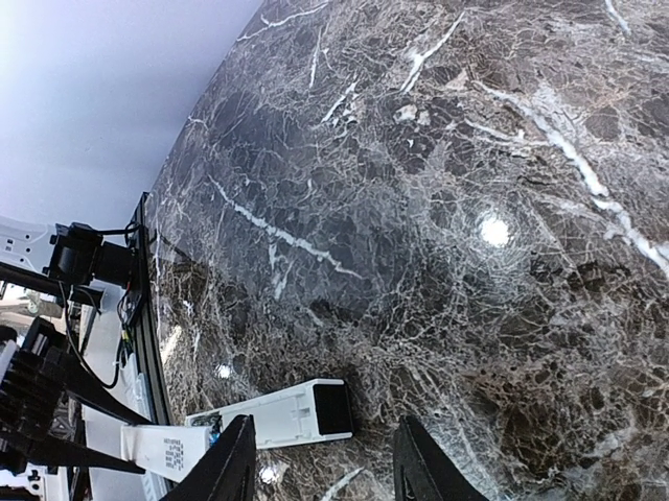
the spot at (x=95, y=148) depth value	0.563 metres
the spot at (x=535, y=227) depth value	0.125 metres
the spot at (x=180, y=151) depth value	0.539 metres
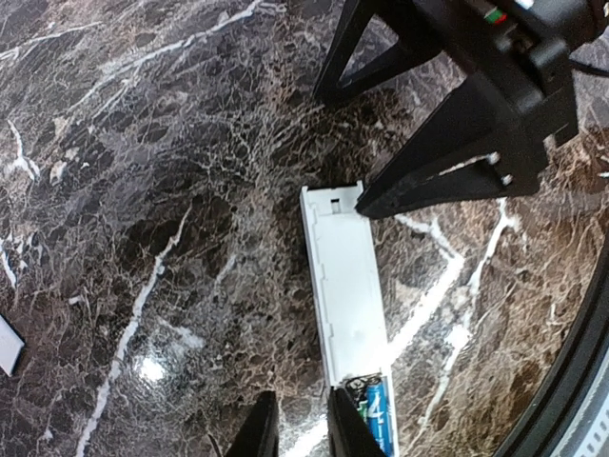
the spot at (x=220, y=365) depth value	0.154 metres
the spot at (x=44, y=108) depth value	0.176 metres
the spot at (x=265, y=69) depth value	0.190 metres
